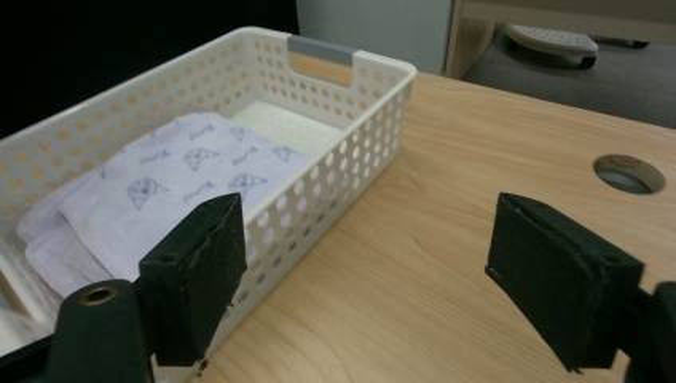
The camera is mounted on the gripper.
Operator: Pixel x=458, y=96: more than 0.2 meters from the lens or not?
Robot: yep
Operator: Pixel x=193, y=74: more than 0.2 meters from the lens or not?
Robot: yep
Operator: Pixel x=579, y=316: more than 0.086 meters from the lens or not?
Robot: nope
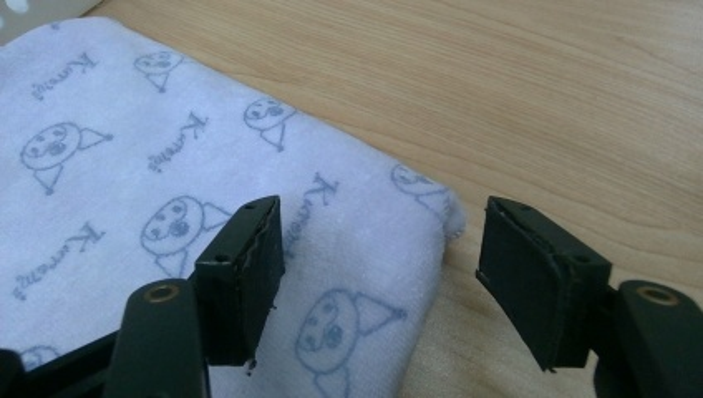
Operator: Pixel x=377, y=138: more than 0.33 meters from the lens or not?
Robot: nope
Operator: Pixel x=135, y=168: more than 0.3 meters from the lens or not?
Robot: nope
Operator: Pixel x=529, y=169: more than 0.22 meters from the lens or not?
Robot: nope
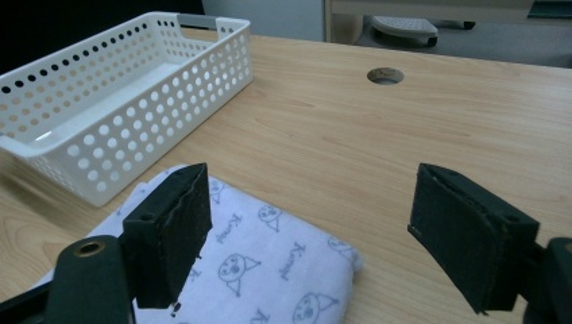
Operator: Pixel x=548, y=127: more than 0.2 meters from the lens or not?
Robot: yep
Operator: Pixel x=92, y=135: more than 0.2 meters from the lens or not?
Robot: yep
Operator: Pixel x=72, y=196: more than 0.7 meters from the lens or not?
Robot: nope
